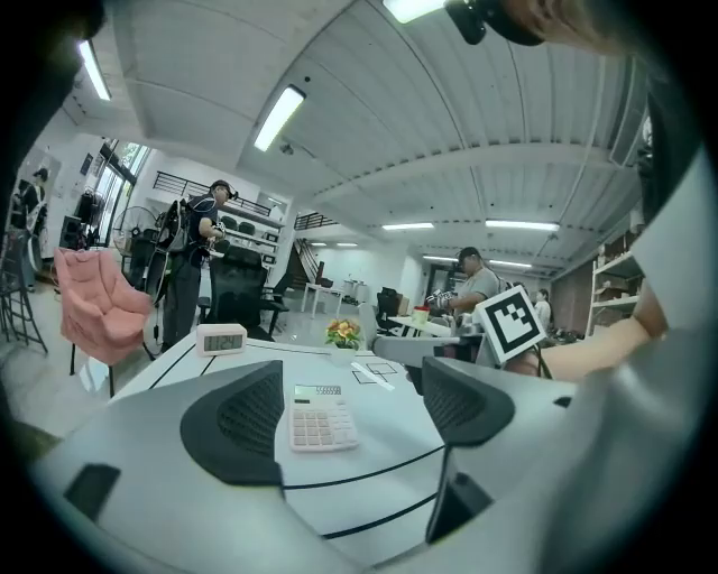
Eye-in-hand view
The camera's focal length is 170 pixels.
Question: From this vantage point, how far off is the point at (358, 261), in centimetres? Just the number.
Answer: 510.9

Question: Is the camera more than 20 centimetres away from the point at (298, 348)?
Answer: yes

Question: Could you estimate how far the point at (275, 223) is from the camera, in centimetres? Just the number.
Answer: 307.5

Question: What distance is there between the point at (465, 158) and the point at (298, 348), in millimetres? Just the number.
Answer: 2554

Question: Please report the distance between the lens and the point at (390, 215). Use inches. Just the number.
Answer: 158.9

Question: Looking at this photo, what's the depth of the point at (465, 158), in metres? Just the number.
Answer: 1.595

